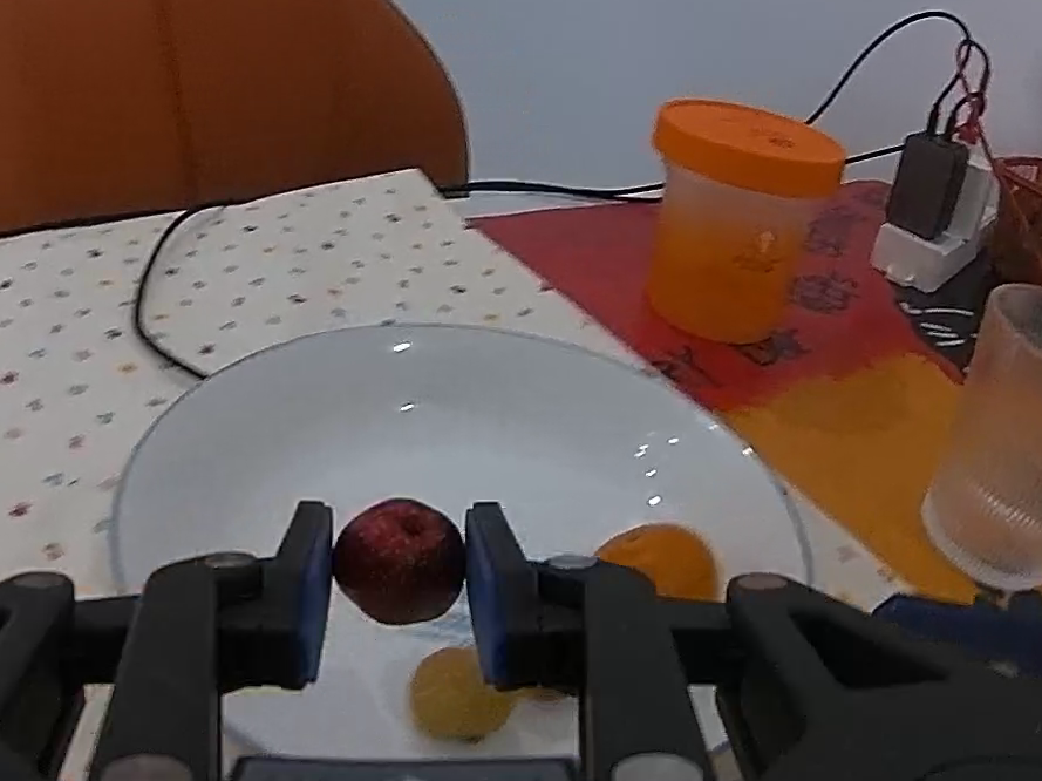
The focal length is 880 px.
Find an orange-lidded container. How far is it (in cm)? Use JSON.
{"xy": [748, 176], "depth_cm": 39.2}
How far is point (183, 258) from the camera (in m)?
0.47
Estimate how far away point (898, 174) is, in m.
0.54
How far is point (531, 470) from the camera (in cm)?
32.0
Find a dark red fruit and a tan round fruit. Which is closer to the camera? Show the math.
Dark red fruit: at (402, 551), depth ≈ 13.6 cm
Tan round fruit: at (455, 705), depth ≈ 21.3 cm
Comparison: 13.6 < 21.3
Closer: dark red fruit
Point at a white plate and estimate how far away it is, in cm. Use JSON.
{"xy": [585, 446], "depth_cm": 32.1}
